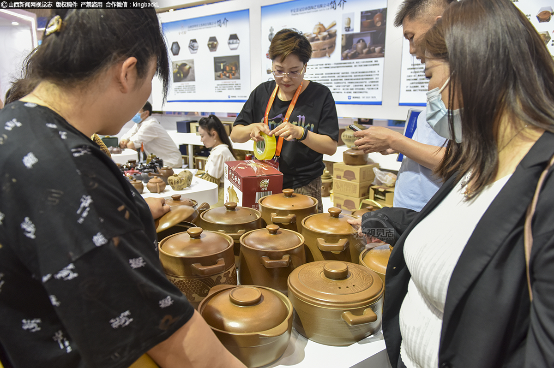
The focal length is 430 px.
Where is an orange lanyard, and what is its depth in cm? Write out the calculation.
Location: (286, 115)
Opposite edges: (275, 155), (302, 82)
Size in pixels = sqrt((302 - 275)^2 + (155 - 82)^2) = 78 px
Real size: about 34.6 cm
Distance from the camera = focal length * real size / size in pixels = 430 * 34.6 / 78 = 190.7 cm
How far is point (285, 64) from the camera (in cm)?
180.2
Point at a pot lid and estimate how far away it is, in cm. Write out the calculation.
Location: (335, 284)
Opposite edges: (288, 280), (383, 288)
Size in pixels = sqrt((383 - 288)^2 + (288 - 280)^2) = 95 px
Real size: about 23.7 cm
Distance from the camera = focal length * real size / size in pixels = 430 * 23.7 / 95 = 107.3 cm
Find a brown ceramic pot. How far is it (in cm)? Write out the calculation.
Location: (335, 301)
Opposite edges: (289, 290), (381, 312)
Size in pixels = sqrt((381 - 289)^2 + (312 - 290)^2) = 95 px
Real size: about 23.0 cm
Distance from the camera = focal length * real size / size in pixels = 430 * 23.0 / 95 = 104.1 cm
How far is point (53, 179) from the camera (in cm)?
67.4
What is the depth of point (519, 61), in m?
0.819
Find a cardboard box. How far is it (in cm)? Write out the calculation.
Location: (250, 182)
Opposite edges: (225, 184), (282, 179)
Size in pixels = sqrt((282 - 225)^2 + (184 - 179)^2) = 57 px
Real size: about 21.9 cm
Distance from the camera = focal length * real size / size in pixels = 430 * 21.9 / 57 = 165.2 cm
